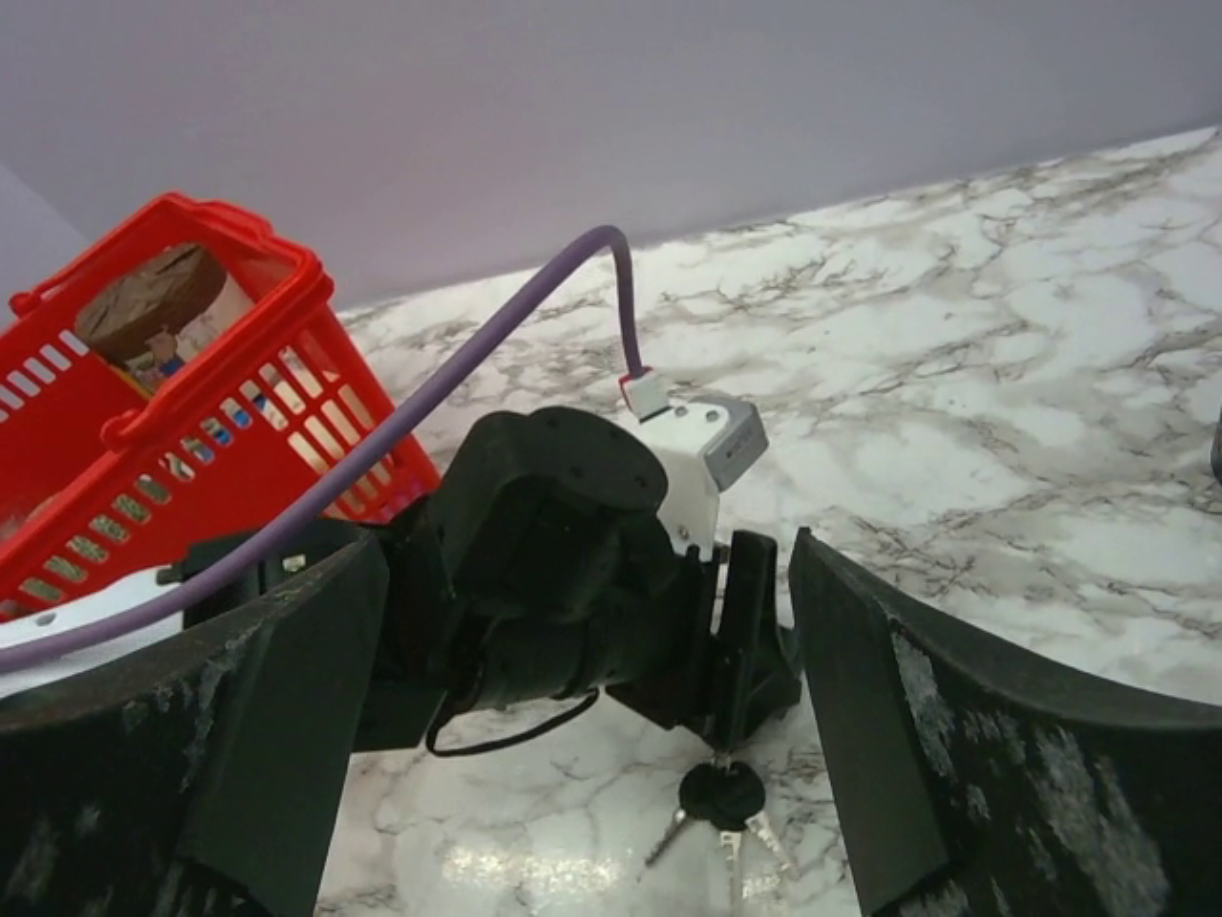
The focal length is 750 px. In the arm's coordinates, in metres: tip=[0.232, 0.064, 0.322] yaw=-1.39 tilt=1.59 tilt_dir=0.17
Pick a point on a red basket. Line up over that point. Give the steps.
Red basket: pixel (142, 476)
Where the gripper would land: (829, 889)
Offset right in the image ≈ -0.324 m
Offset up in the image ≈ 0.198 m
Image right, in the arm's axes = (cos(yaw), sin(yaw)) = (cos(-1.39), sin(-1.39)) = (0.180, -0.984)
Image up, in the arm's axes = (-sin(yaw), cos(yaw)) = (0.984, 0.180)
Move = offset right × image right + offset up × image up = -0.324 × (0.180, -0.984) + 0.198 × (0.984, 0.180) = (0.137, 0.354) m
Target = tip + move = (0.232, 0.064) + (0.137, 0.354) = (0.369, 0.418) m
Length of the move = √(0.137² + 0.354²) = 0.380 m
Already lined up (within 0.02 m)? 0.380 ≥ 0.02, so no
